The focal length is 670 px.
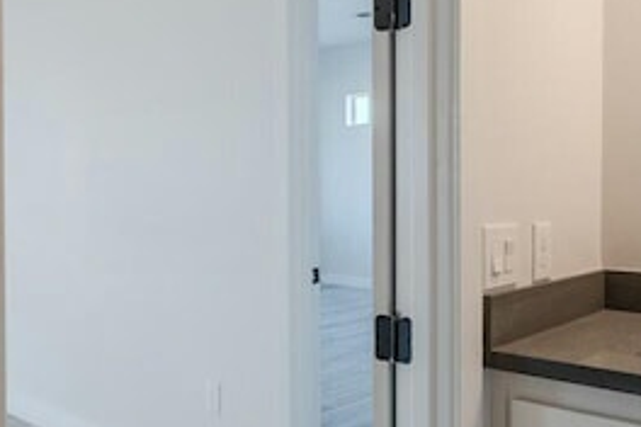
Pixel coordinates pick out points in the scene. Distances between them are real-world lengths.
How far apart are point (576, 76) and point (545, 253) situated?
0.48 meters

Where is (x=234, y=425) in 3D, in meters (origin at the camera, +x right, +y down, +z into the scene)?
(-0.27, 0.74, 2.48)

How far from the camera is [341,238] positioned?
8447 mm

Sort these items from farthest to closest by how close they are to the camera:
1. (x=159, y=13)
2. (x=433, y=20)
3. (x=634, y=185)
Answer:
(x=159, y=13) > (x=634, y=185) > (x=433, y=20)

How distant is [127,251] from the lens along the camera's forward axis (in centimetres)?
295

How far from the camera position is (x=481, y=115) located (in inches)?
49.7

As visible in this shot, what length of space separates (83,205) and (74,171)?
17cm

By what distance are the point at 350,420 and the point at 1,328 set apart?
295 centimetres

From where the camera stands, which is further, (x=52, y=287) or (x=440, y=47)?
(x=52, y=287)

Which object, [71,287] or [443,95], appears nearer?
[443,95]

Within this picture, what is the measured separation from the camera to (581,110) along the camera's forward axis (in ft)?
5.32

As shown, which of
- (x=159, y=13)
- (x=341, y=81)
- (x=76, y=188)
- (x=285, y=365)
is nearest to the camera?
(x=285, y=365)

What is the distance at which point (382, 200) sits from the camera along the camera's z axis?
1303 millimetres

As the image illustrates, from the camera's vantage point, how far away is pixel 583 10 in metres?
1.62

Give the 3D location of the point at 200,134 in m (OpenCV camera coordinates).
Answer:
(-0.41, -0.29, 2.57)

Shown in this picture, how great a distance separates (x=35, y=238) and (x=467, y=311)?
2.82 metres

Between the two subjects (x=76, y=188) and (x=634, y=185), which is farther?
(x=76, y=188)

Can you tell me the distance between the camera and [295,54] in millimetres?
2193

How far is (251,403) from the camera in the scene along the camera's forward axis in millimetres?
2412

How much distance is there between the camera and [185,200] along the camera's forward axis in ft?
8.70

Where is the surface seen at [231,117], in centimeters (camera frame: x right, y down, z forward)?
(-28, -34, 244)

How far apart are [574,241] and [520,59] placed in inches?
19.7

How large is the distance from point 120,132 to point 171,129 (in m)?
0.36
